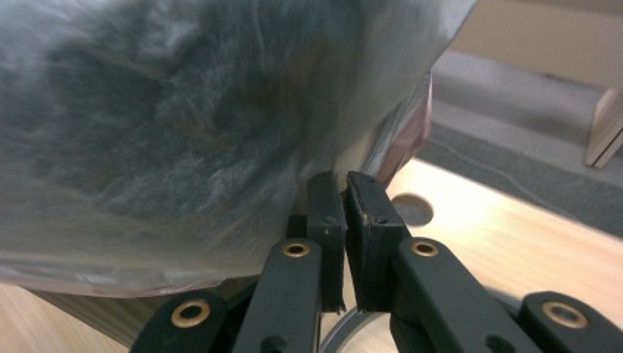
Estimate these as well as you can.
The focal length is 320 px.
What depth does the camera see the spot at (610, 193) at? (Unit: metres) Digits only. 1.21
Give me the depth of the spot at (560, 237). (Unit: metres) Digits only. 0.33
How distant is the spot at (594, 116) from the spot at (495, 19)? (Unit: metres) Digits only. 0.79
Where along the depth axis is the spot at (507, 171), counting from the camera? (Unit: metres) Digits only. 1.30
